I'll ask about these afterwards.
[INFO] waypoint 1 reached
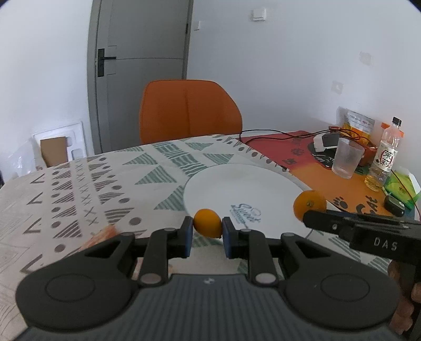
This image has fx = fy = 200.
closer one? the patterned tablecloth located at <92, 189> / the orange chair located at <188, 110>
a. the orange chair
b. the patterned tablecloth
b.
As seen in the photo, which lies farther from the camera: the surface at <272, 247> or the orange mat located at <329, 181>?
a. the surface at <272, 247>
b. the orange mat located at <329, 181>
b.
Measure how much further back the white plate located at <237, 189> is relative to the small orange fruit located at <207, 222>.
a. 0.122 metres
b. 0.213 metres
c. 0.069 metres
b.
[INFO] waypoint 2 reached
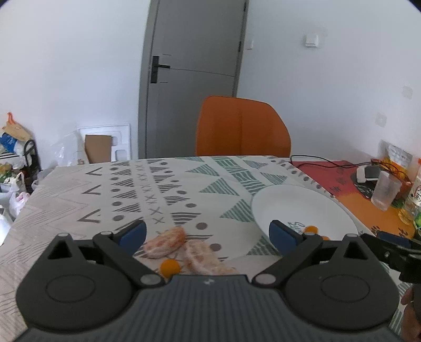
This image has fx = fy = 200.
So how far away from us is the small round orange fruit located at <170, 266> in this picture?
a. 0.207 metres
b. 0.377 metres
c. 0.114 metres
a.
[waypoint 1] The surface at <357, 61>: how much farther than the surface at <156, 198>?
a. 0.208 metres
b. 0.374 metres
a.
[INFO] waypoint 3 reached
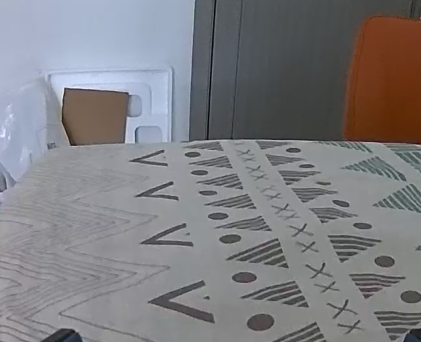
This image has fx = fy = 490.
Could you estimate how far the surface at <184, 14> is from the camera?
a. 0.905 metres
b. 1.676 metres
b.
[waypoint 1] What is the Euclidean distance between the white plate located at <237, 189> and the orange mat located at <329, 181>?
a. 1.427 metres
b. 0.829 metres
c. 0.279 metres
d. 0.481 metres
c.
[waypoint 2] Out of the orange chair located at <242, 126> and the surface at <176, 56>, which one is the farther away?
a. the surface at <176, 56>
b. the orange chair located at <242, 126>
a.
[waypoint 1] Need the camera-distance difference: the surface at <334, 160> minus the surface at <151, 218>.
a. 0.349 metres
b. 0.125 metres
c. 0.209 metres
c.
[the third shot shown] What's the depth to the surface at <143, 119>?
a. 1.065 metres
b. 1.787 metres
b.
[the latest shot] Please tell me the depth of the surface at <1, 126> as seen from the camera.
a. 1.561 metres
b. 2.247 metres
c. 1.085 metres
a.
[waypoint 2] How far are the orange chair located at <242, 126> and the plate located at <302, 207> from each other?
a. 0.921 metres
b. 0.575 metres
b.
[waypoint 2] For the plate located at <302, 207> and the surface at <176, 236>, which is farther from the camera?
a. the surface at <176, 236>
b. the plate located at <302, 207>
b.
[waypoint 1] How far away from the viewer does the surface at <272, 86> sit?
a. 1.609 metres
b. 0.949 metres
b.
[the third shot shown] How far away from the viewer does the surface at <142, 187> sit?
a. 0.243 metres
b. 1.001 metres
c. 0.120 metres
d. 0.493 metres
d.
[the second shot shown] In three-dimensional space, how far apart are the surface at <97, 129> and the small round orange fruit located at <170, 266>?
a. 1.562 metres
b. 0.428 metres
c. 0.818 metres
a.
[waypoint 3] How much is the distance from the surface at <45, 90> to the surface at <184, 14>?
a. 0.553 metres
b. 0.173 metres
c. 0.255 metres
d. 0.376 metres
a.
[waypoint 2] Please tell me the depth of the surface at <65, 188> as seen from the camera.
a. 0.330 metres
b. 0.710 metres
a.
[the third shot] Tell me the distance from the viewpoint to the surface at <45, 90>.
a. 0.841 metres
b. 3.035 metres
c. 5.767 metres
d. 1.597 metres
d.
